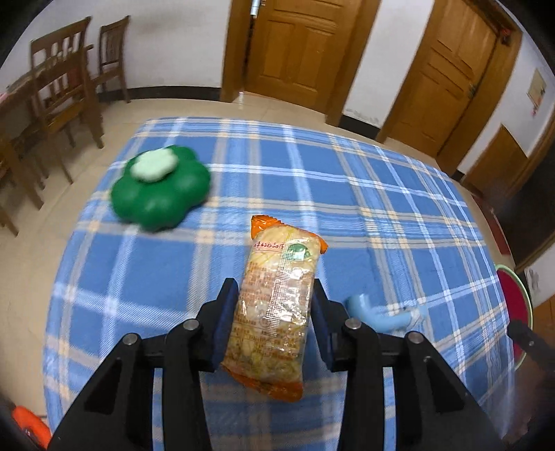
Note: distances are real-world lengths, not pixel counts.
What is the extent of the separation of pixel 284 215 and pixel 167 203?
9.7cm

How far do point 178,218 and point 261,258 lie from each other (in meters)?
0.082

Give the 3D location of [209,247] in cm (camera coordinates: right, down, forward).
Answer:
(-4.9, 1.3, 15.4)

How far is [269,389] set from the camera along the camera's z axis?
0.082 metres

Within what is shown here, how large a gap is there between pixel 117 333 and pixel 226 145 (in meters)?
0.216

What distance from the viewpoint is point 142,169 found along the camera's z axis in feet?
0.458

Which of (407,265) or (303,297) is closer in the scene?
(303,297)

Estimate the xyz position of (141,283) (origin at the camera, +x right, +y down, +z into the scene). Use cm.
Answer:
(-9.5, 3.9, 12.6)

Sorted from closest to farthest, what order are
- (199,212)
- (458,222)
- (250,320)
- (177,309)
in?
(250,320), (177,309), (199,212), (458,222)

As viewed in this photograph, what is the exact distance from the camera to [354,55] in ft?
3.382

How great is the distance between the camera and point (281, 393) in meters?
0.080

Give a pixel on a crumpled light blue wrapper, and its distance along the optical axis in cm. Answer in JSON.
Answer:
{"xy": [381, 322], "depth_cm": 12.3}

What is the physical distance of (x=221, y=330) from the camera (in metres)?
0.076

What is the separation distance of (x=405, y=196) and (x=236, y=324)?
0.252 meters

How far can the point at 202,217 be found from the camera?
168 mm

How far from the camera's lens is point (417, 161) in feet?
1.027

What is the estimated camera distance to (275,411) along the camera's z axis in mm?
96

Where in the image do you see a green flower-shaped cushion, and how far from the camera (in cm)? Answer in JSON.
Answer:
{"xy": [160, 187], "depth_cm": 14.5}

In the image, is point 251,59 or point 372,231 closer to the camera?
point 372,231

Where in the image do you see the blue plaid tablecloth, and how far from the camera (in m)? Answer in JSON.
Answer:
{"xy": [347, 194], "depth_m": 0.214}
